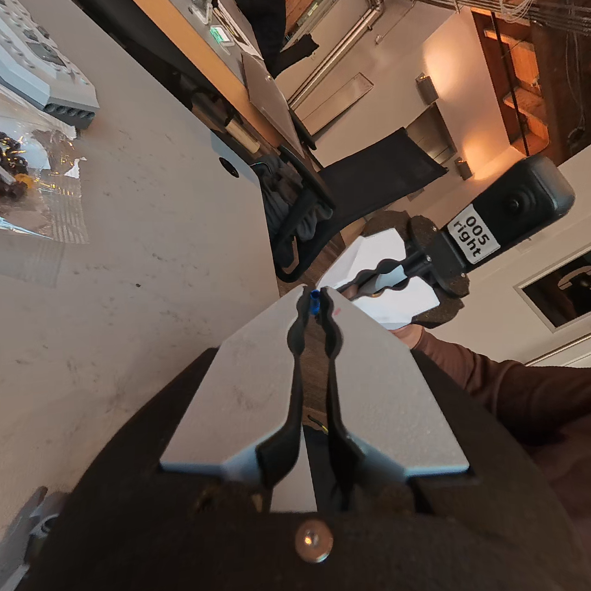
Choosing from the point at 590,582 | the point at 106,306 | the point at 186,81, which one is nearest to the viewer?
the point at 590,582

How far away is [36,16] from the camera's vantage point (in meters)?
0.324

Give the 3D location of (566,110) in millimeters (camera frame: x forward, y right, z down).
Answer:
(3780, 3282, -2215)

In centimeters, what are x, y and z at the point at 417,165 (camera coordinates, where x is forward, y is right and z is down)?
(107.3, 41.6, -42.9)

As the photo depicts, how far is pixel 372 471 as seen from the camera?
0.064 metres

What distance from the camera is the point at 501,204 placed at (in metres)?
0.214

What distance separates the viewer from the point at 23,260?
17.0 cm

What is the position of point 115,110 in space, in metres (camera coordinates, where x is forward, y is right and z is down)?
(0.331, -0.170, -0.174)

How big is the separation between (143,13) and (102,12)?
0.054m

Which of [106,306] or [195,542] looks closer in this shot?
[195,542]

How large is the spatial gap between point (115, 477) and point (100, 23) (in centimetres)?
59.5

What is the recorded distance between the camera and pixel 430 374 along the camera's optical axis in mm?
83

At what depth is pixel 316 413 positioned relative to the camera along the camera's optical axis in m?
1.448

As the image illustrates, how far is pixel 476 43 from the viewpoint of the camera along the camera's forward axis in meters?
4.970

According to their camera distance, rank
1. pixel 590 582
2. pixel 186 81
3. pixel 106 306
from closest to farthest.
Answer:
pixel 590 582 → pixel 106 306 → pixel 186 81

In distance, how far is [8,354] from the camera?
0.139 metres

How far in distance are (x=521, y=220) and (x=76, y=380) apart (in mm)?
275

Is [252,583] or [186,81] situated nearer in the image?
[252,583]

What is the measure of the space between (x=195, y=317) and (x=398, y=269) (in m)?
0.157

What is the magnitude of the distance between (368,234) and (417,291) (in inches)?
1.96

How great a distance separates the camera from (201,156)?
16.72 inches

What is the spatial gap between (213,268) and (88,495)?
0.802 feet
